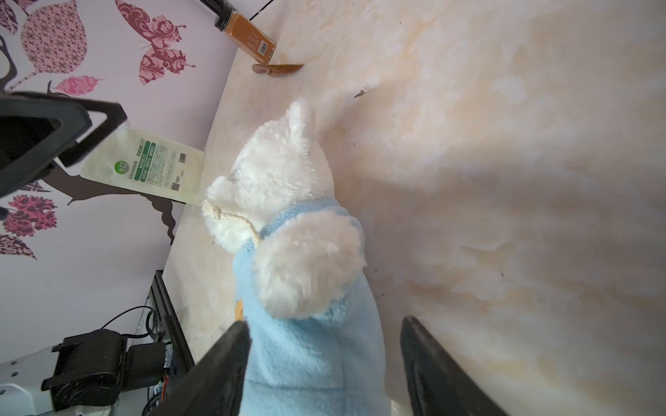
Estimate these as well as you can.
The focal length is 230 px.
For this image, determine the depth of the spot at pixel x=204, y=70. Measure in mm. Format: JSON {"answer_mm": 680}
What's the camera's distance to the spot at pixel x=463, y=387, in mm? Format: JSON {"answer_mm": 60}
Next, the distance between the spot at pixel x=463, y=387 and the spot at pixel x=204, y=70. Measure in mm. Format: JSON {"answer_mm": 827}
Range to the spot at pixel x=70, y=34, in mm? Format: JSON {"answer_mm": 508}
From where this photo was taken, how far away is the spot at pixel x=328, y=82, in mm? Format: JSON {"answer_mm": 315}
